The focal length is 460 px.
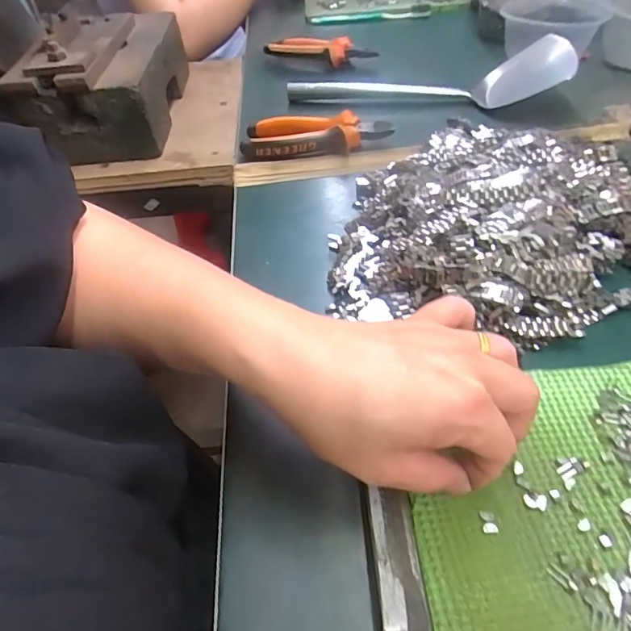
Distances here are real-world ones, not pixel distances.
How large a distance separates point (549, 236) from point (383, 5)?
0.641m

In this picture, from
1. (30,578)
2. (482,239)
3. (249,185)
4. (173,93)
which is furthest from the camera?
(173,93)

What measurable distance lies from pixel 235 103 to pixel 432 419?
1.847ft

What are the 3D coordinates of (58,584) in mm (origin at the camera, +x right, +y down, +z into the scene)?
(-73, 76, 129)

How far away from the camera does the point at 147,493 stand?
17.7 centimetres

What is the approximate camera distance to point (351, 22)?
76.4cm

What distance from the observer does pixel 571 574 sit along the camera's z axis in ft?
0.664

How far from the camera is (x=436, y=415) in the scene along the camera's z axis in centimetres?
17.6

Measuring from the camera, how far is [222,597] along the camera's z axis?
0.212 m

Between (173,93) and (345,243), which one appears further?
(173,93)

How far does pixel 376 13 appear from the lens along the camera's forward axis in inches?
29.59

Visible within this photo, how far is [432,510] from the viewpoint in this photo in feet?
0.739

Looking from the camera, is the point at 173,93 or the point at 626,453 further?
the point at 173,93

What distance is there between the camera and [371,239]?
36.1 centimetres

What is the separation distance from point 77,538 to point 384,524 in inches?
5.17

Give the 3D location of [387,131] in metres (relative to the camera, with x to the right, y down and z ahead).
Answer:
(0.072, -0.184, 0.453)

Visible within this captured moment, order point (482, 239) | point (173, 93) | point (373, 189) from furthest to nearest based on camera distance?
point (173, 93) > point (373, 189) > point (482, 239)

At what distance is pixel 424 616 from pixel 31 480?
0.505 feet

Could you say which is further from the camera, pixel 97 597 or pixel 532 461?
pixel 532 461

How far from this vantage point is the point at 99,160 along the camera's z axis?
19.93 inches

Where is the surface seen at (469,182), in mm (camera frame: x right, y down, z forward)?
(118, -102, 349)

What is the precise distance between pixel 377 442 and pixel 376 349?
3.7 centimetres

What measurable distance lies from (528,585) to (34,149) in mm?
333
